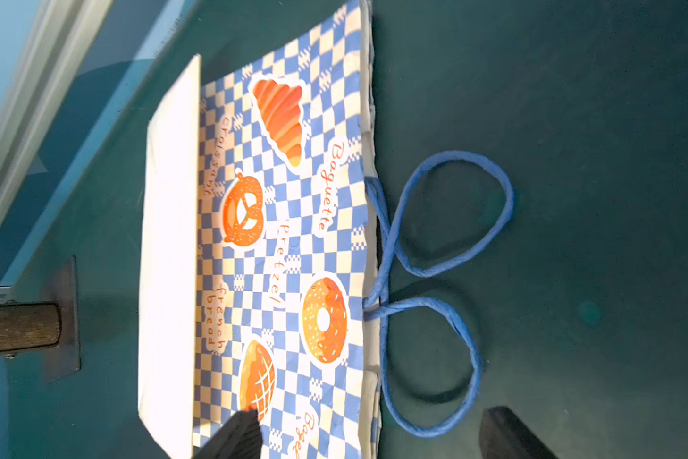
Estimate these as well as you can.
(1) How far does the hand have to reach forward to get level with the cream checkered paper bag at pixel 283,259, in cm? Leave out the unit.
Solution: 12.9
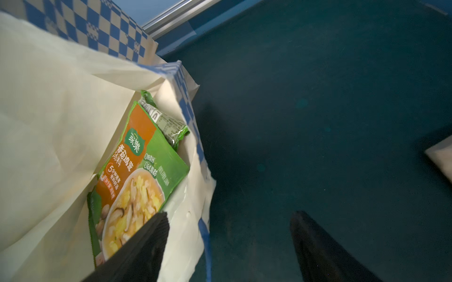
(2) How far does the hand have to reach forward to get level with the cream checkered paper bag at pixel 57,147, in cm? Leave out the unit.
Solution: 9.4
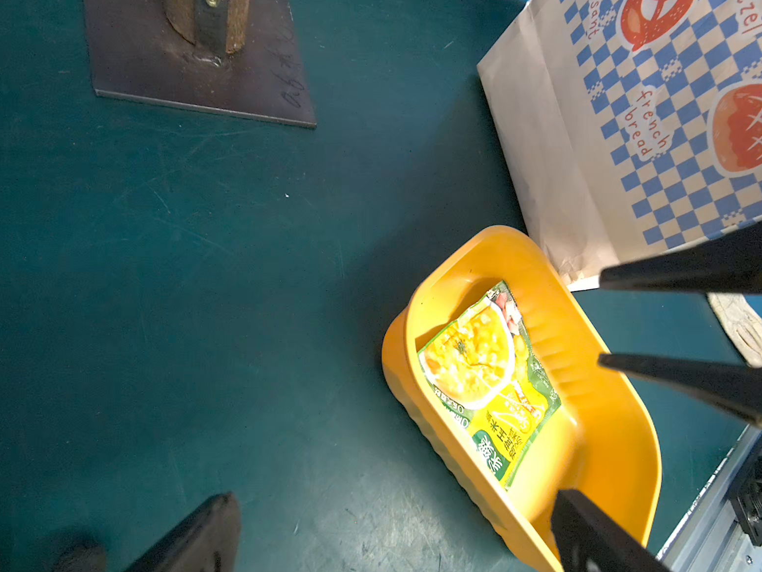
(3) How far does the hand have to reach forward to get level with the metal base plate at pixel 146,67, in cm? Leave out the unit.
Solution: 19.6
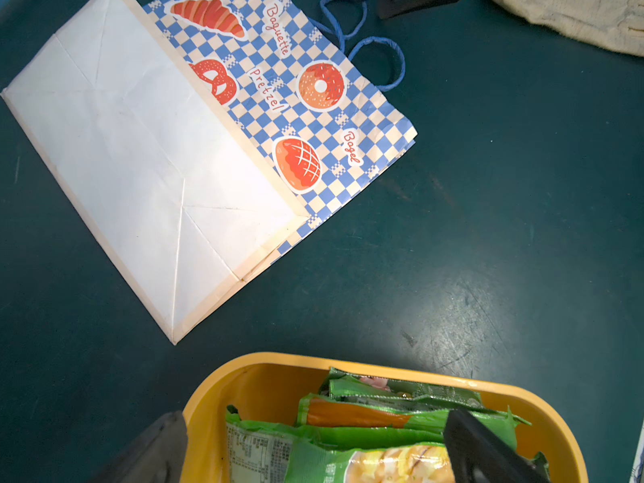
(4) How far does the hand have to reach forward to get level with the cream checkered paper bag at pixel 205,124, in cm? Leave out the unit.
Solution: 18.1
